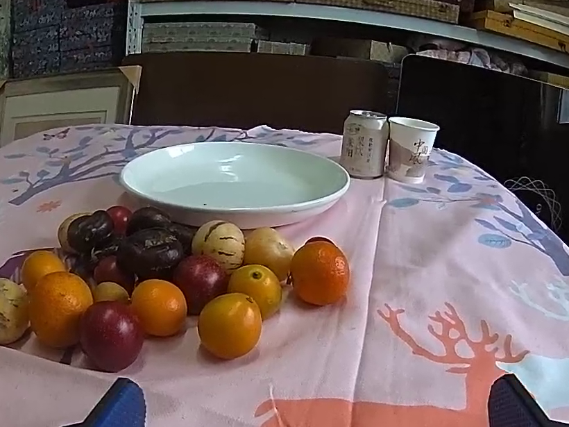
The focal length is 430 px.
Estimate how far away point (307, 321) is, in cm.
28.7
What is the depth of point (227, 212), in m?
0.358
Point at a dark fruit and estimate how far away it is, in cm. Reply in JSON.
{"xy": [109, 327], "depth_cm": 20.9}
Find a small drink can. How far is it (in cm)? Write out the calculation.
Pixel: (364, 130)
Opposite edges: (342, 141), (386, 147)
Size in the image = sqrt((386 - 342)^2 + (147 - 141)^2) = 44 px
Actual size ≈ 6.2 cm
Depth = focal length * actual size / size in the image = 430 * 6.2 / 44 = 60.6 cm
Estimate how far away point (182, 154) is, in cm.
53.3
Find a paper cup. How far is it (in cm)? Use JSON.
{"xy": [411, 136], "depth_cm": 55.8}
